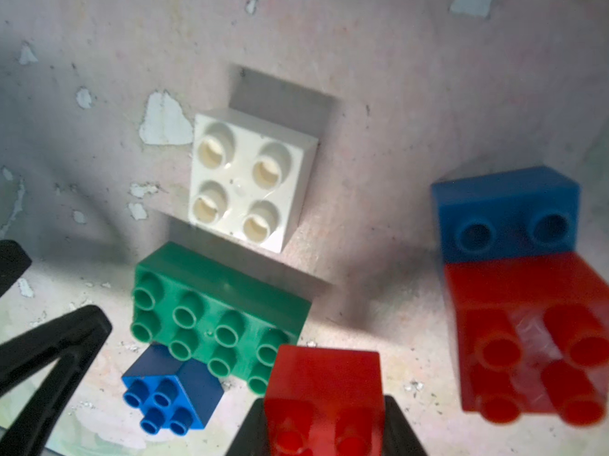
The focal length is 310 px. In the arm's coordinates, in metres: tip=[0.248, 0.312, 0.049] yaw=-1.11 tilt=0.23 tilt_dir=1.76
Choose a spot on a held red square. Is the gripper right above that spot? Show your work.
Held red square: pixel (325, 376)
Where the gripper would land: (316, 406)
Gap right in the picture ≈ 0.003 m
Gap up in the picture ≈ 0.012 m
Picture right, in the arm's axes = (cos(yaw), sin(yaw)) = (cos(-1.11), sin(-1.11)) = (0.445, -0.896)
Picture up, in the arm's axes = (-sin(yaw), cos(yaw)) = (0.896, 0.445)
Move = gap right · picture right + gap up · picture up = 0.003 · (0.445, -0.896) + 0.012 · (0.896, 0.445) = (0.012, 0.003) m
Target = tip + move = (0.248, 0.312) + (0.012, 0.003) = (0.260, 0.315) m
Length of the move = √(0.012² + 0.003²) = 0.012 m
Lined up (within 0.02 m)? 0.012 < 0.02, so yes
